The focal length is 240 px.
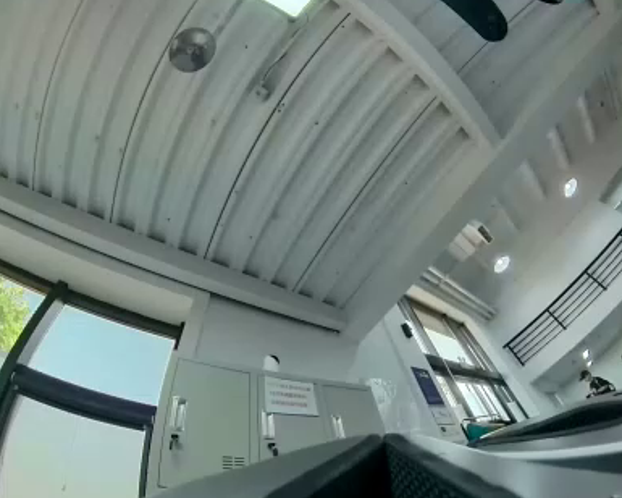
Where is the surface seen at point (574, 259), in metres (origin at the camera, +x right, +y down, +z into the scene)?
(6.555, -0.162, 3.987)

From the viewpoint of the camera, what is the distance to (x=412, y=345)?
99.36 inches

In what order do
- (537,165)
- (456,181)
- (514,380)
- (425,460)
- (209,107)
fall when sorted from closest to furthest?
(425,460) < (209,107) < (456,181) < (514,380) < (537,165)

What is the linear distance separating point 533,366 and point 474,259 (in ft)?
10.698

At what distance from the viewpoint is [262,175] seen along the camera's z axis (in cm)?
159.9

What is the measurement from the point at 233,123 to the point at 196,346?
1264 mm

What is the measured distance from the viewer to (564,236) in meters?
4.394

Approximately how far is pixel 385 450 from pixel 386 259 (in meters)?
1.896

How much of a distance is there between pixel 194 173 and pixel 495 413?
484.6cm

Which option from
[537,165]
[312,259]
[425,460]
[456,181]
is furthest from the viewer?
[537,165]

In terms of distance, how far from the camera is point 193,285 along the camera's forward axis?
1.694 m

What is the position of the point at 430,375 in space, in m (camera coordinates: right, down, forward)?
(1.246, 1.349, 2.148)

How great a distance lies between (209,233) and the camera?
174.4 centimetres

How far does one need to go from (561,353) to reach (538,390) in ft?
3.929

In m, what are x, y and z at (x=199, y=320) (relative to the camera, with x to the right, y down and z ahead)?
(-0.706, 0.413, 1.481)

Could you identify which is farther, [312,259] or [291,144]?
[312,259]

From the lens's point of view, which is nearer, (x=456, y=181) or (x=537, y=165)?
(x=456, y=181)

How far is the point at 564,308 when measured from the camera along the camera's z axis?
383.9 cm

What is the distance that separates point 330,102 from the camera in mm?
1414

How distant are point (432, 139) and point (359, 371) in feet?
6.025

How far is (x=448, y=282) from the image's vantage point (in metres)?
4.849

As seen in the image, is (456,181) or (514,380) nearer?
(456,181)

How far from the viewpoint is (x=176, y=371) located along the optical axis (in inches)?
29.02
